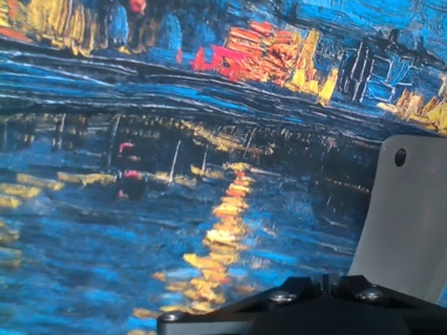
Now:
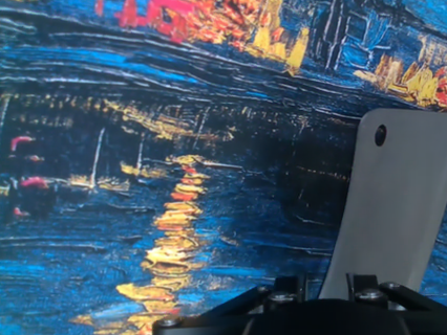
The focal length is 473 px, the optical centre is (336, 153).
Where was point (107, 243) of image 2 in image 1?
[178, 222]
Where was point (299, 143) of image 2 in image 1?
[327, 160]
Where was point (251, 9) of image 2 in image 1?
[290, 56]
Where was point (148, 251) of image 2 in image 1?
[207, 232]
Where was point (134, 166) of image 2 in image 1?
[200, 169]
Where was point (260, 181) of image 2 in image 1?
[295, 187]
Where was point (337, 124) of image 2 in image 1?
[361, 145]
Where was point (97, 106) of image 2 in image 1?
[176, 124]
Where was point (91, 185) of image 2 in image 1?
[170, 180]
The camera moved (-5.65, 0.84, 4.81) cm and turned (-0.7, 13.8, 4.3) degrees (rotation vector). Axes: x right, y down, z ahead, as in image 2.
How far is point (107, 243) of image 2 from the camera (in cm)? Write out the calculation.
Same point in image 1: (178, 222)
Lens distortion: small
With the camera's turn undone = (178, 222) rotated by (0.7, -13.8, -4.3) degrees = (44, 242)
Parallax in x = 44 - 107 = -63 px
Pixels from centre = 44 - 336 = -292 px
Depth = (focal length · move right - pixels from centre · move ahead) / parallax = (473 · (-5.65) - (-292) · 4.81) / (-63) = (-2672.45 - (-1404.52)) / (-63) = -1267.93 / (-63) = 20.1 cm
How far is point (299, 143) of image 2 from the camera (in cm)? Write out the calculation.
Same point in image 1: (327, 160)
Lens distortion: small
With the camera's turn undone = (327, 160) rotated by (0.7, -13.8, -4.3) degrees = (211, 159)
Parallax in x = 211 - 299 = -88 px
Pixels from centre = 211 - 336 = -125 px
Depth = (focal length · move right - pixels from centre · move ahead) / parallax = (473 · (-5.65) - (-125) · 4.81) / (-88) = (-2672.45 - (-601.25)) / (-88) = -2071.2 / (-88) = 23.5 cm
